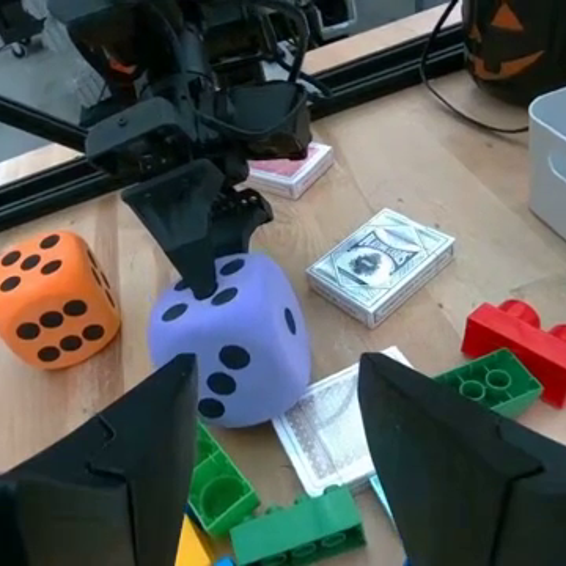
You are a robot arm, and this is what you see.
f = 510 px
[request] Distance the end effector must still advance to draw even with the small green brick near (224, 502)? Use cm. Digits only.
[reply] 12
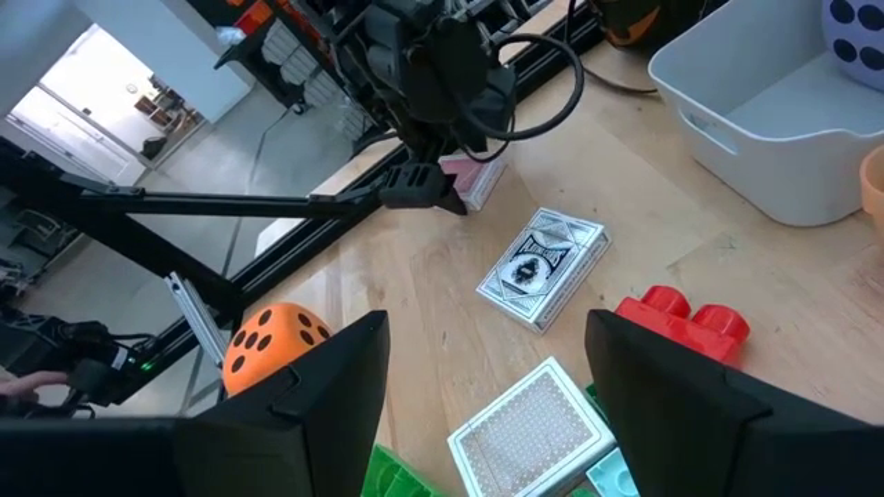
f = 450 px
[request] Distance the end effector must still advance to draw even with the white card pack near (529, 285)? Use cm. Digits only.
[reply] 21
